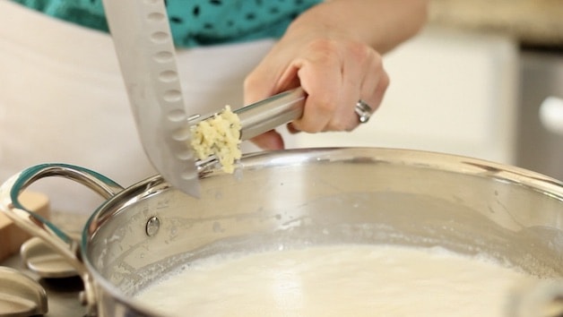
Estimate depth: the garlic press handle at [271, 113]. I need it in cm. Reply in plain English.
It's roughly 83.4 centimetres from the lens.
how wide is the minced garlic, more than 2 centimetres? Write 1 for yes and 0 for no.
1
The garlic press handle at [271, 113] from the minced garlic at [219, 139], distance? I need it in cm. Reply in plain English.
It's about 4.7 centimetres.
Quick one: is the garlic press handle at [271, 113] under 3.7 centimetres wide? Write 1 for yes and 0 for no.
1
Depth of the minced garlic from the viewer? I need it in cm. Reply in plain English.
Depth: 80.4 centimetres.
